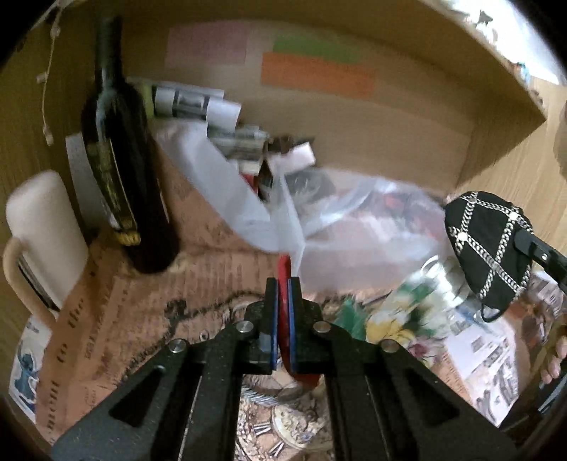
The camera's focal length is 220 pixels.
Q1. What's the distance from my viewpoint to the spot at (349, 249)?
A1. roughly 17.9 centimeters

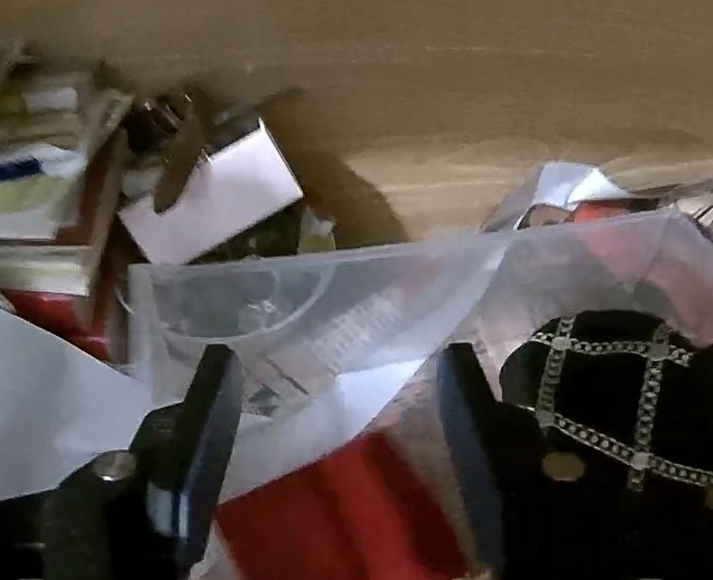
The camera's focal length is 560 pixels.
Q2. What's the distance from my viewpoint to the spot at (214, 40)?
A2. roughly 24.4 centimeters

